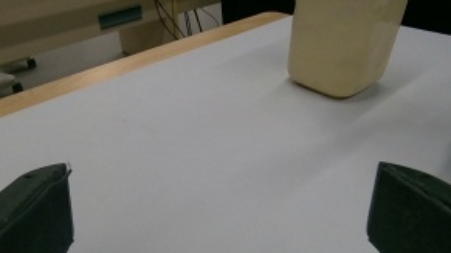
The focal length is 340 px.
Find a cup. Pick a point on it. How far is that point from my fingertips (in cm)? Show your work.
Where the fingertips would meet: at (212, 180), depth: about 11.4 cm
Cup: at (347, 31), depth: about 29.6 cm
Ahead = object depth - fingertip depth = 29.6 - 11.4 = 18.2 cm
Right of the fingertips: about 13.6 cm
Down from the fingertips: about -12.0 cm
Total distance = sqrt(ahead^2 + right^2 + down^2) = sqrt(18.2^2 + 13.6^2 + (-12.0)^2) = 25.7 cm
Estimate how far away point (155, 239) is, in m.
0.22
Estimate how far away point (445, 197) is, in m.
0.07
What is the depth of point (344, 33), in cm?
29.9
